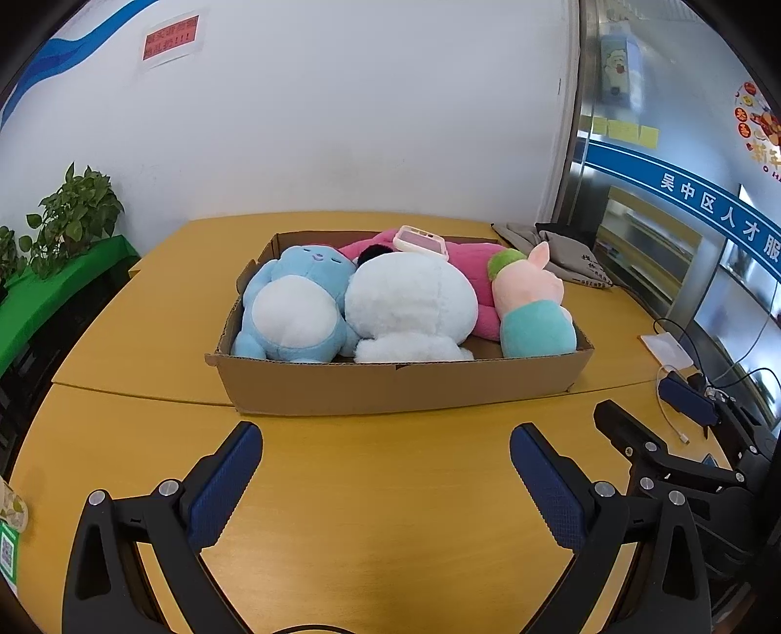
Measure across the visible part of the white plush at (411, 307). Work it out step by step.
Real size ≈ 15.3 cm
Edges: (345, 307), (477, 307)
Apparent size = 477 − 345 = 132 px
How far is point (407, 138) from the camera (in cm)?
80.3
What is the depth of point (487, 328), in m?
0.425
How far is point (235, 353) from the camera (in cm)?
29.8
